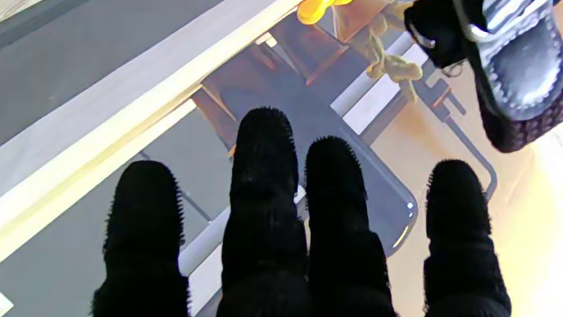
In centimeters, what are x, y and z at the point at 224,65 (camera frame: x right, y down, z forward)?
(-5.5, -9.4, 45.2)

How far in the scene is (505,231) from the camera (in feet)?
1.720

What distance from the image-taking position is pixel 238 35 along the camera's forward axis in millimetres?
463

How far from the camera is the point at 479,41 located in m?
0.120

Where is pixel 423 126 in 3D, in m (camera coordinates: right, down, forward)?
(0.171, -0.039, 0.519)

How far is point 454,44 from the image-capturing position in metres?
0.146

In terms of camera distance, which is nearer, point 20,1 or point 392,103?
point 20,1

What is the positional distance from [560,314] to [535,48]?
0.524 m

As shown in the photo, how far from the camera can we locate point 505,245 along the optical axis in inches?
20.45

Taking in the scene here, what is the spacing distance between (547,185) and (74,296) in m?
0.555

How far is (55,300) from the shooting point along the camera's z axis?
0.367m

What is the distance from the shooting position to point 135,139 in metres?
0.410

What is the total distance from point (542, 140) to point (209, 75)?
1.512 ft

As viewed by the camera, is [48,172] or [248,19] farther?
[248,19]

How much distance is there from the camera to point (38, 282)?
1.204 ft

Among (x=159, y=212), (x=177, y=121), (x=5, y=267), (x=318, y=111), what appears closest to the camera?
(x=159, y=212)

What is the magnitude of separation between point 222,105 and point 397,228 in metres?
0.222

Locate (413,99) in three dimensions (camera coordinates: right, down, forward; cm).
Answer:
(16.0, -7.1, 52.2)

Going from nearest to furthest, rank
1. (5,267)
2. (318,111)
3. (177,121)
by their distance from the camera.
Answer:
(5,267), (177,121), (318,111)

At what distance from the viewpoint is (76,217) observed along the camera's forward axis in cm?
38.3

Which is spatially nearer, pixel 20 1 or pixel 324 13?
pixel 20 1

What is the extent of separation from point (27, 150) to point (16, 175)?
2.0 centimetres

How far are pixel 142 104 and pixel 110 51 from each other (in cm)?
5.7
